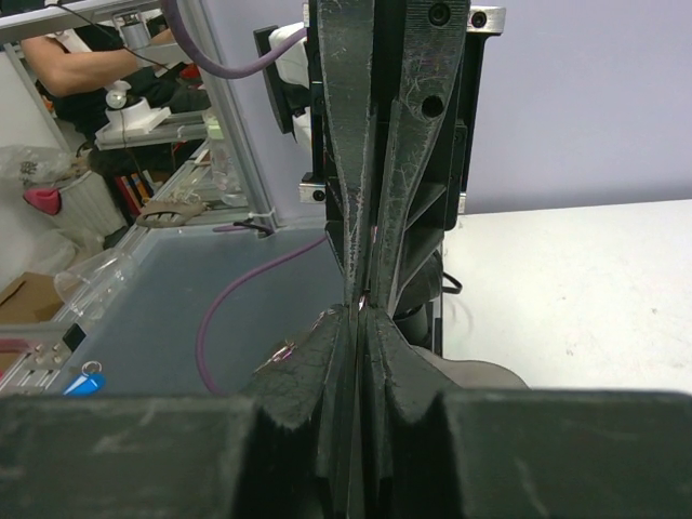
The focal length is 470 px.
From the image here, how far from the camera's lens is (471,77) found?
202mm

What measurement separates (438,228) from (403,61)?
76mm

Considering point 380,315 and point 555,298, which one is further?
point 555,298

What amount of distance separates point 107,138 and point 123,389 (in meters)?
0.924

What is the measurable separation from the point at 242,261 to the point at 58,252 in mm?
2091

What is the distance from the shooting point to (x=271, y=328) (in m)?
0.625

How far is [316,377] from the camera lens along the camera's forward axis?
8.8cm

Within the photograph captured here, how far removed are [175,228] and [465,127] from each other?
2.550 ft

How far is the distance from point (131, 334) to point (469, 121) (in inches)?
23.93

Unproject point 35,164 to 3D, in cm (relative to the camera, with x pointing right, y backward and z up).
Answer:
(-146.3, -225.9, 44.6)

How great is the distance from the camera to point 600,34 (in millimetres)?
568

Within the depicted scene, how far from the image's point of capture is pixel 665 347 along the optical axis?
48.1 cm

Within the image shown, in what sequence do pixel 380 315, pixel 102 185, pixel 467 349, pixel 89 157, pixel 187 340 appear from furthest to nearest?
pixel 102 185 → pixel 89 157 → pixel 187 340 → pixel 467 349 → pixel 380 315

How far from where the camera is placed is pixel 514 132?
0.667 metres

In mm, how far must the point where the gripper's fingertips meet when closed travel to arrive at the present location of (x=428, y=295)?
326

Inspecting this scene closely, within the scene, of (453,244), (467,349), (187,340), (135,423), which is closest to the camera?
(135,423)

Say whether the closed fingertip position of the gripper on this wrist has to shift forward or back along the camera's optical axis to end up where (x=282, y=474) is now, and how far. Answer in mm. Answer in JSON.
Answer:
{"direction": "back", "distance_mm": 99}

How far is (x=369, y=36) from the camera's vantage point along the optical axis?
6.58 inches

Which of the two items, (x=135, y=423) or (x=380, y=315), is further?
(x=380, y=315)

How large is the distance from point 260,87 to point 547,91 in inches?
15.91

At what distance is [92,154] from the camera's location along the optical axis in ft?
4.910

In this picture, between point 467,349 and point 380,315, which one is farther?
point 467,349

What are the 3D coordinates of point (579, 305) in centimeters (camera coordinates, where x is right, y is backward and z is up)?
(28.2, -55.2, -5.6)

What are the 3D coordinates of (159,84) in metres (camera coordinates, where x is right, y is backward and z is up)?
(-0.569, -1.455, 0.535)

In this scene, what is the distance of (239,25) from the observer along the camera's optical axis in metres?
0.626

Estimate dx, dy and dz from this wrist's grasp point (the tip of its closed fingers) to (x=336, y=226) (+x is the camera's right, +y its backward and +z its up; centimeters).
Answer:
(-0.7, -6.2, 3.3)

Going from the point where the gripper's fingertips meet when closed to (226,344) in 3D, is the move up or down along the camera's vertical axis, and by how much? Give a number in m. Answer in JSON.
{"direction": "down", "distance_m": 0.092}
